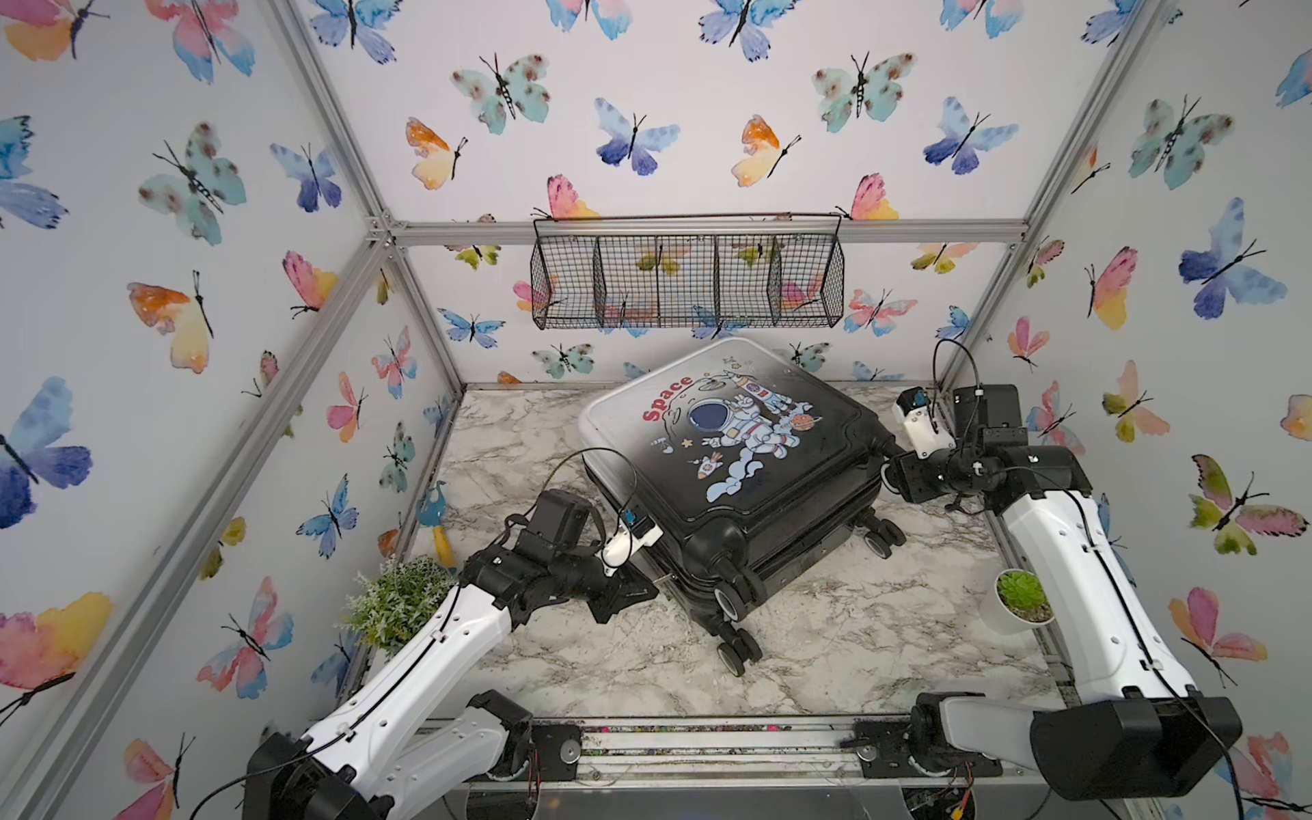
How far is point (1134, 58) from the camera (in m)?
0.74
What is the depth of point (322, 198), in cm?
82.3
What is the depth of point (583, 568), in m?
0.65
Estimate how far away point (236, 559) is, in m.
0.67
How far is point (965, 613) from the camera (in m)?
0.89
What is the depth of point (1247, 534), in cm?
60.1
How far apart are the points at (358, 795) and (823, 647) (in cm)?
67.5
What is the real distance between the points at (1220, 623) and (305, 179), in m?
1.39
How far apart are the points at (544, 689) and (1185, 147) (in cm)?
118.2
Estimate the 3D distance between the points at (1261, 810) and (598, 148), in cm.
123.7
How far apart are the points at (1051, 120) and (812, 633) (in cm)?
91.9
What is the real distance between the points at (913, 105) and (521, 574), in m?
0.90
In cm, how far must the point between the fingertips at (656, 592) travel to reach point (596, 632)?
19.8
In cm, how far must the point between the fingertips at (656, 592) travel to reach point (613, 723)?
22.7
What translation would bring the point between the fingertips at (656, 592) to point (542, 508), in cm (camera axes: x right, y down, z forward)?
-12.8, -14.0, -13.4
